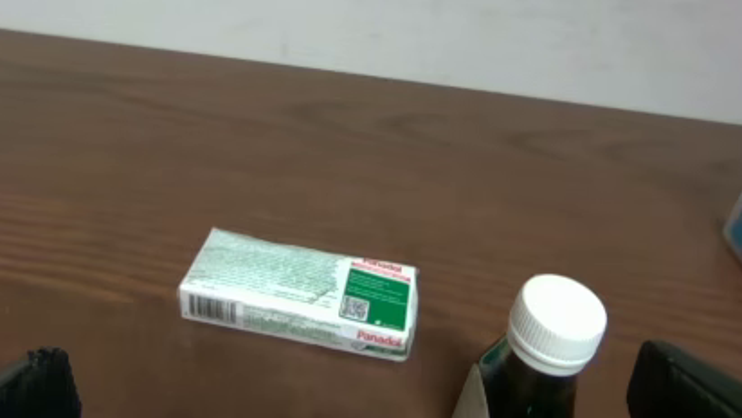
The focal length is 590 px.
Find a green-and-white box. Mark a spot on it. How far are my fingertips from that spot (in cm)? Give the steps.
Where the fingertips would meet: pixel (334, 374), depth ≈ 9.5 cm
Green-and-white box: pixel (305, 294), depth ≈ 30.4 cm
Ahead = object depth - fingertip depth = 30.4 - 9.5 = 20.9 cm
Right of the fingertips ≈ -1.7 cm
Down from the fingertips ≈ 3.2 cm
Straight-line distance = √(ahead² + right² + down²) = √(20.9² + (-1.7)² + 3.2²) = 21.2 cm
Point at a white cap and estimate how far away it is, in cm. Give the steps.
Pixel: (557, 327)
Edge pixels: (534, 368), (577, 281)
Apparent size = √((577 - 534)² + (368 - 281)²) = 97 px
Physical size ≈ 3.4 cm
Distance = focal length × physical size / apparent size = 590 × 3.4 / 97 = 20.7 cm
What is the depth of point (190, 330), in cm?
30.9
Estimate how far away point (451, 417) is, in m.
0.282
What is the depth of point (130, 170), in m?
0.429
